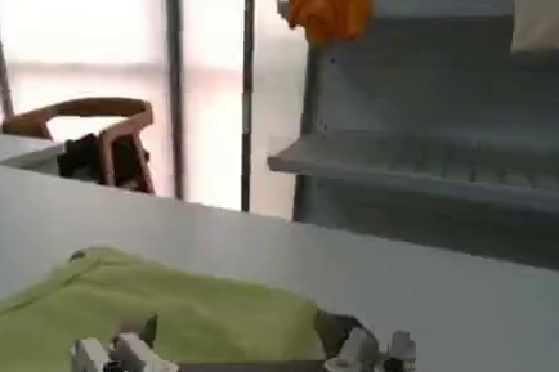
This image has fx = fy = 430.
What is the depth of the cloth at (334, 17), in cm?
95.2
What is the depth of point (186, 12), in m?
1.751
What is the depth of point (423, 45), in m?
1.193
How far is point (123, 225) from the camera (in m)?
0.550
